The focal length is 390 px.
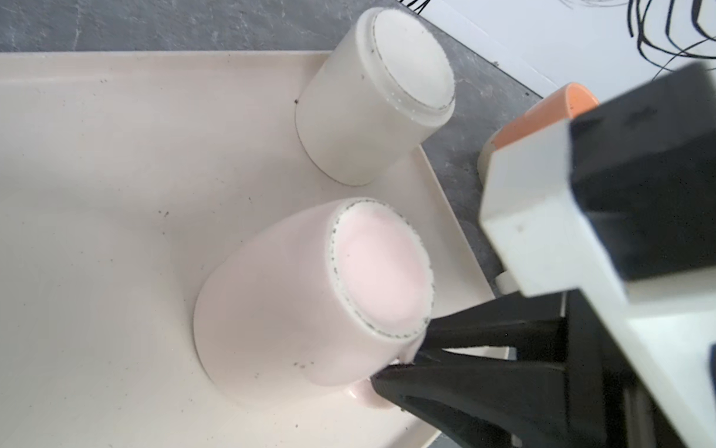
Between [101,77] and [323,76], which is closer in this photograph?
[101,77]

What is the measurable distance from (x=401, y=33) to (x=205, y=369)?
221mm

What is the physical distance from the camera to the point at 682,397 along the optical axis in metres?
0.11

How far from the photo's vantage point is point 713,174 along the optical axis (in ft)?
0.27

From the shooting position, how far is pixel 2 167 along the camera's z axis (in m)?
0.16

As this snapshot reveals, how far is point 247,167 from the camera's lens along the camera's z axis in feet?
0.83

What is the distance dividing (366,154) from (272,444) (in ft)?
0.58

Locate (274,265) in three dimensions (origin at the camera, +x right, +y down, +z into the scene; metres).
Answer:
(-0.033, 0.015, 0.149)

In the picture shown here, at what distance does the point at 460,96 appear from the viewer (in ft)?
1.53

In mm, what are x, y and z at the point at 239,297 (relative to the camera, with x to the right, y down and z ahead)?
(-52, 30, 162)

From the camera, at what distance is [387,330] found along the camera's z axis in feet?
0.46

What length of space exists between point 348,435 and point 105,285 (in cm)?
15.7

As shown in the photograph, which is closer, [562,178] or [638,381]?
[562,178]

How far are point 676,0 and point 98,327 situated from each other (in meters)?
0.70

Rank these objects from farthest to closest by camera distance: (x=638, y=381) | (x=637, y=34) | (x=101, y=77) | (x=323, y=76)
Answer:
(x=637, y=34), (x=323, y=76), (x=101, y=77), (x=638, y=381)

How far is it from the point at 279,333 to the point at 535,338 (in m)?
0.10

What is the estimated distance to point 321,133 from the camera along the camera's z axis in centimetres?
27.5

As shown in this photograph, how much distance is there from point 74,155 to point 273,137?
126 millimetres

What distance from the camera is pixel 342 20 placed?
38.0cm

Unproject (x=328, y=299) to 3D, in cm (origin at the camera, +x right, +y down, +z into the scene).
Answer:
(-1.1, 2.4, 13.4)

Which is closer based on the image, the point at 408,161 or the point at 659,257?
the point at 659,257

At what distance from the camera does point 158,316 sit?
0.607 ft

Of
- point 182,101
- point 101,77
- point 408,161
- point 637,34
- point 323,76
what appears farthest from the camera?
point 637,34
